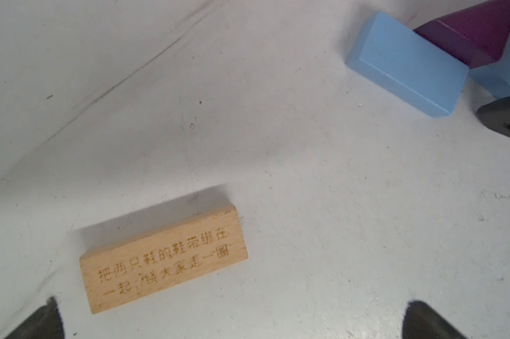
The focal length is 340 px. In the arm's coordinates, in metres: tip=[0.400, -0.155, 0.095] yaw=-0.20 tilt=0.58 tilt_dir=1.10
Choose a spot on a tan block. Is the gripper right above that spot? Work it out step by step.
Tan block: pixel (165, 260)
Where the gripper would land: (194, 250)
Gap right in the picture ≈ -0.014 m
Gap up in the picture ≈ -0.004 m
Picture right, in the arm's axes = (cos(yaw), sin(yaw)) = (cos(-0.20), sin(-0.20)) = (0.980, -0.199)
Picture up, in the arm's axes = (-sin(yaw), cos(yaw)) = (0.199, 0.980)
Move = gap right × picture right + gap up × picture up = -0.014 × (0.980, -0.199) + (-0.004) × (0.199, 0.980) = (-0.015, -0.001) m
New position = tip + move = (0.400, -0.155) + (-0.015, -0.001) = (0.385, -0.156) m
Distance to move = √((-0.015)² + (-0.001)²) = 0.015 m
Lined up (within 0.02 m)? 0.015 < 0.02, so yes
